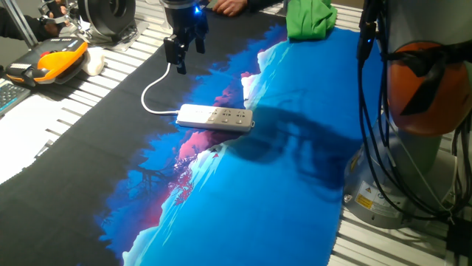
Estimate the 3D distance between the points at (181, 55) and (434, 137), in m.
0.524
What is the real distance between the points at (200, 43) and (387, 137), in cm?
47.9
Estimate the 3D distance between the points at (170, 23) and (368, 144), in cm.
48.8
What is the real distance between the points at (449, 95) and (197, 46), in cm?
57.2
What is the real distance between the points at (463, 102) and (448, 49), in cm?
7.8
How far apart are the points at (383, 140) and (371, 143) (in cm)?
2.6
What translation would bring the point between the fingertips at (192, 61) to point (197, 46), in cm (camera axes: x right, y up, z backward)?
1.1, 4.2, -1.5
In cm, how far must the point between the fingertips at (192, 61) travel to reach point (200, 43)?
5.0
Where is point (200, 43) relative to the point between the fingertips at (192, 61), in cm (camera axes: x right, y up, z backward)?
2.2, 4.6, -0.2
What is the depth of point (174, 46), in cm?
72.5
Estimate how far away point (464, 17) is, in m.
0.435
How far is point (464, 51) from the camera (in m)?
0.447
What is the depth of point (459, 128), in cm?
49.0
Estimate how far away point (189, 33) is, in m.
0.750
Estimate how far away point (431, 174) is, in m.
0.649
